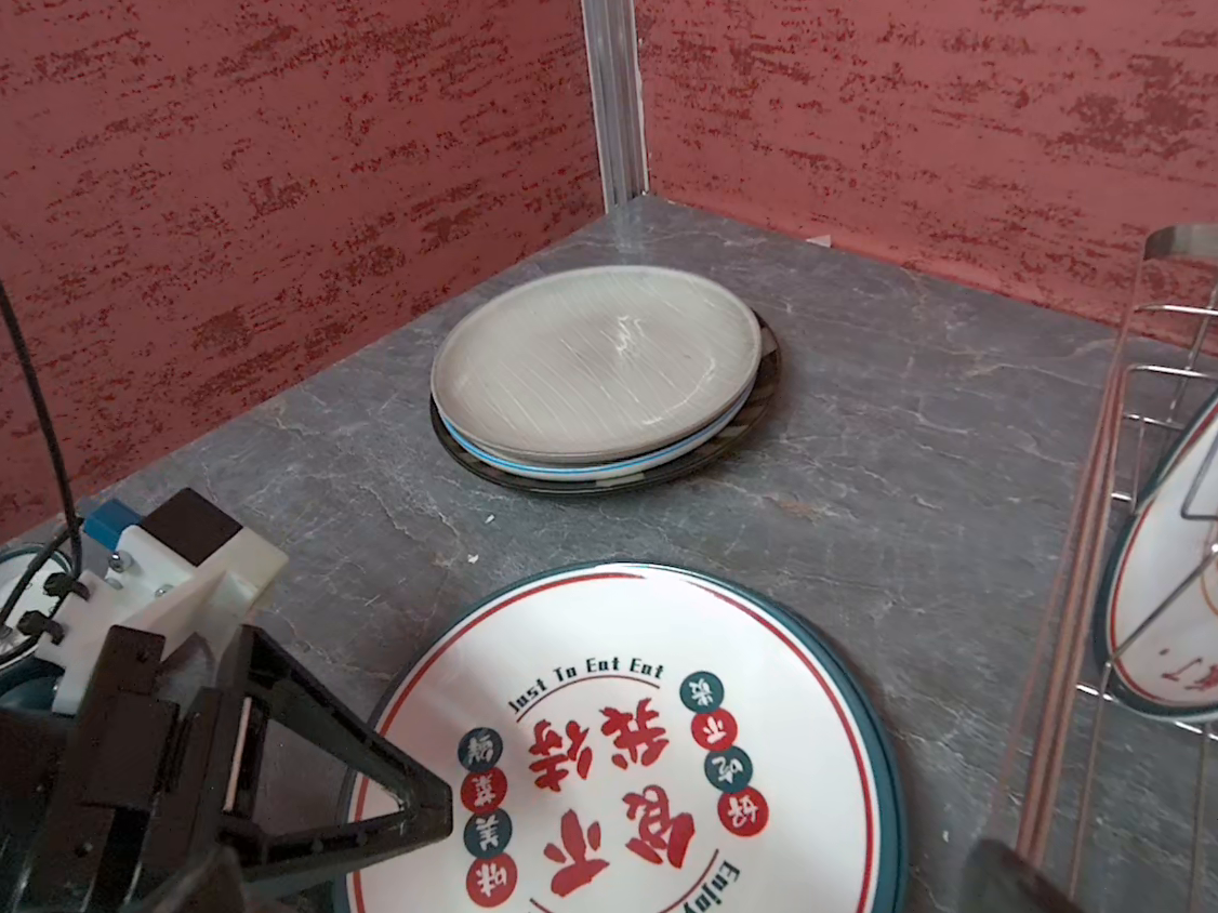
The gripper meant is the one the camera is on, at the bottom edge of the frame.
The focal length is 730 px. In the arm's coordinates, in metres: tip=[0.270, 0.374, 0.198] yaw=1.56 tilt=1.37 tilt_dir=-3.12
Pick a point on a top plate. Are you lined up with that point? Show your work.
Top plate: pixel (597, 362)
Spot straight below the gripper: below the picture
Gap right in the picture ~ -0.012 m
Gap up in the picture ~ 0.372 m
Picture right, in the arm's axes = (cos(yaw), sin(yaw)) = (cos(1.56), sin(1.56)) = (0.011, 1.000)
Picture up, in the arm's axes = (-sin(yaw), cos(yaw)) = (-1.000, 0.011)
Move = gap right * picture right + gap up * picture up = -0.012 * (0.011, 1.000) + 0.372 * (-1.000, 0.011) = (-0.372, -0.008) m
New position = tip + move = (0.270, 0.374) + (-0.372, -0.008) = (-0.102, 0.366) m
Length of the move = sqrt((-0.372)**2 + (-0.008)**2) = 0.372 m
Lined up (within 0.02 m)? 0.372 >= 0.02, so no
